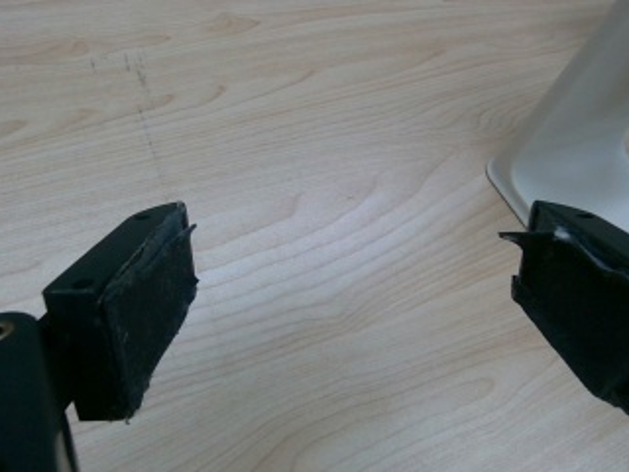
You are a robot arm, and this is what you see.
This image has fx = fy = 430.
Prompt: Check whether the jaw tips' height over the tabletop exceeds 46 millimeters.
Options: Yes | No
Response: Yes

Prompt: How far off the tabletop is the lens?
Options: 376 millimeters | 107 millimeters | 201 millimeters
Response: 201 millimeters

